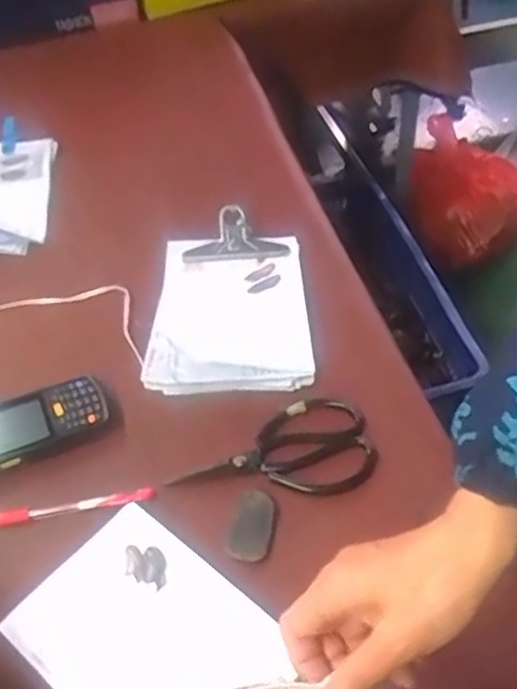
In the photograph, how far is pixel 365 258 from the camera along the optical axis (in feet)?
5.773

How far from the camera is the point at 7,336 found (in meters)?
0.848

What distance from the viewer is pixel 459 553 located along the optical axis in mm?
393

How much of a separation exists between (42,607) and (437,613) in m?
0.359

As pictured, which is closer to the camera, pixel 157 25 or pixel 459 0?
pixel 157 25

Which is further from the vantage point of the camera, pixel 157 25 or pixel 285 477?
pixel 157 25

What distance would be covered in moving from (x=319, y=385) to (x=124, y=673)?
31.6 centimetres

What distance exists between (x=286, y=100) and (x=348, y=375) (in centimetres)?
98.3

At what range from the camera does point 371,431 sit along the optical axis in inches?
28.41

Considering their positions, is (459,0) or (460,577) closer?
(460,577)

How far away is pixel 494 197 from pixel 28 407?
60.72 inches

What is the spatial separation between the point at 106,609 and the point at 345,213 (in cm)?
134.4

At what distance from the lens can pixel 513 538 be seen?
0.390 meters

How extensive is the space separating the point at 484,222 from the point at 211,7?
0.880m

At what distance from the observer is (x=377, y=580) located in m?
0.405

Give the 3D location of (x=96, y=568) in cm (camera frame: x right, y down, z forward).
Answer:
(-13.7, 19.0, 63.6)

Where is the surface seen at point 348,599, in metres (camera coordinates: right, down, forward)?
(0.049, 0.140, 0.409)

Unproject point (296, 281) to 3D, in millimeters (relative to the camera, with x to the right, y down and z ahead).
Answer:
(43, -70, 854)

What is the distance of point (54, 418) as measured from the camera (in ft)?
2.400

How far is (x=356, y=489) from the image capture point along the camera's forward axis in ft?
2.254

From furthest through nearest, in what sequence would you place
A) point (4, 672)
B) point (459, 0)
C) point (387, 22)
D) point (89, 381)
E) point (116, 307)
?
point (459, 0), point (387, 22), point (116, 307), point (89, 381), point (4, 672)

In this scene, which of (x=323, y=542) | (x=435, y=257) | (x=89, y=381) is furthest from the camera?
(x=435, y=257)

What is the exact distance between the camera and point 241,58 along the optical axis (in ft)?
3.914
